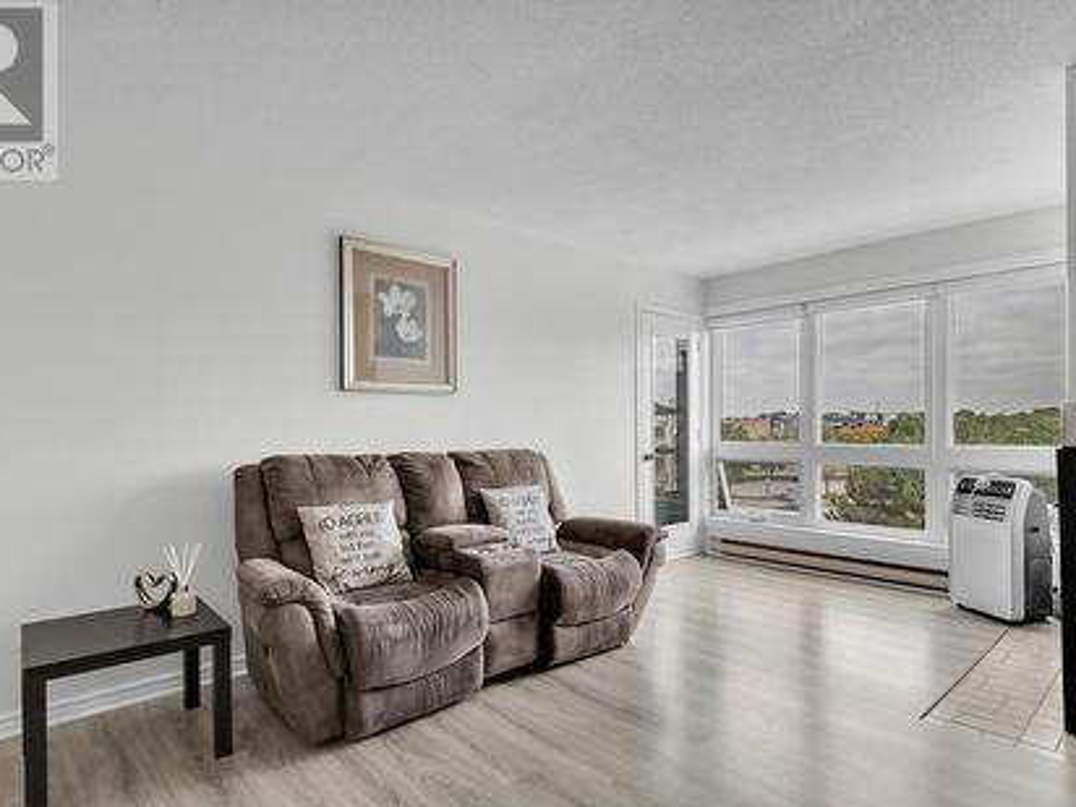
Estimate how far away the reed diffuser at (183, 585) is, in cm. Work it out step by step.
Endpoints: (183, 544), (186, 616)
Actual size ≈ 27.3 cm
Size in pixels = √((186 − 183)² + (616 − 544)²) = 72 px
Focal length ≈ 660 px
Depth = focal length × actual size ÷ size in pixels = 660 × 27.3 ÷ 72 = 250.2 cm
